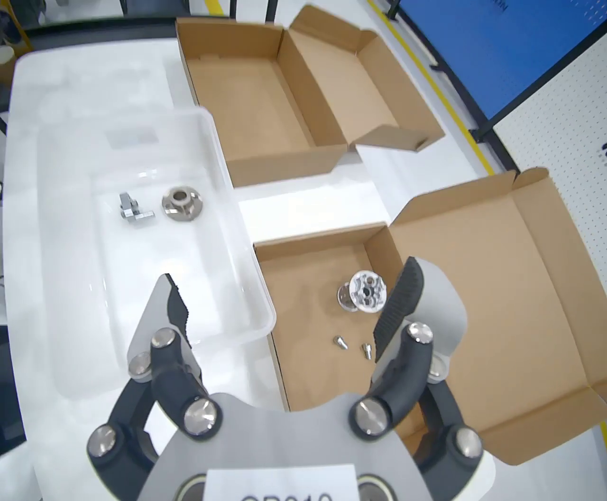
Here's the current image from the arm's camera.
Would you say point 168,365 sits under 2.9 cm away from the camera?
no
Tell me the distance between the camera and point 248,220. I need it in cm. Roughly is fine.
about 35 cm
Let me know how far beyond point 332,441 point 398,41 sits along the viewing direction. I need it in cm. Roughly is fine.
about 156 cm
